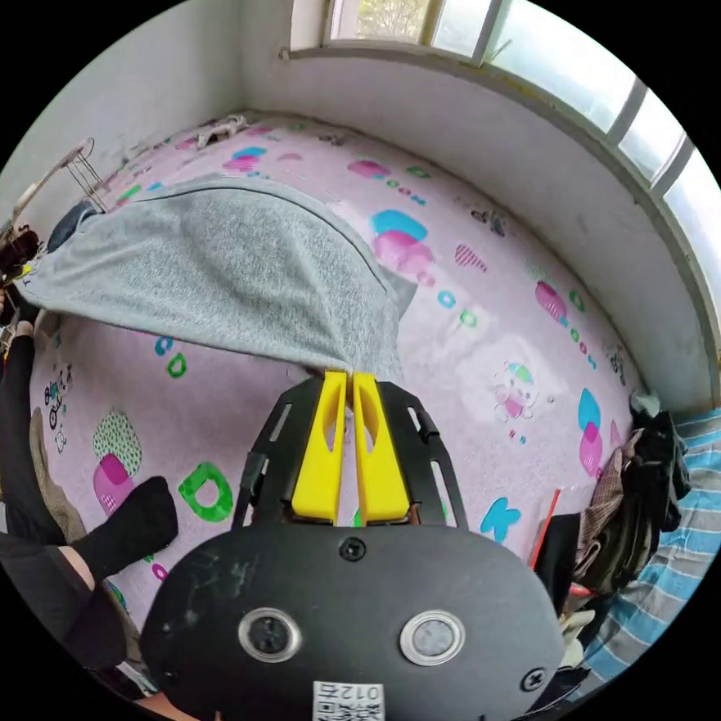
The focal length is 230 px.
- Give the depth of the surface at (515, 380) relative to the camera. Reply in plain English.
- I'd say 13.1 inches.
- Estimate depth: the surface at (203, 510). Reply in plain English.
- Around 7.7 inches.
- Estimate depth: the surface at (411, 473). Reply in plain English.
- Estimated at 2.7 inches.
